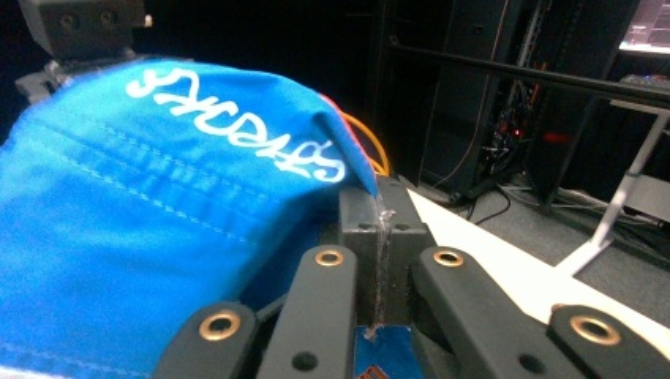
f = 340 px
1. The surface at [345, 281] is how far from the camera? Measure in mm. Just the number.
66
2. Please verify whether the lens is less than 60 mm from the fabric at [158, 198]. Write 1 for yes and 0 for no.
0
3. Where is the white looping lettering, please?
On the blue fabric
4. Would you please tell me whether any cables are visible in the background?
Yes, there are.
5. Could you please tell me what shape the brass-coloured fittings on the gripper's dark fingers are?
They are round, like small rings.
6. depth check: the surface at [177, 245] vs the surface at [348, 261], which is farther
surface at [177, 245]
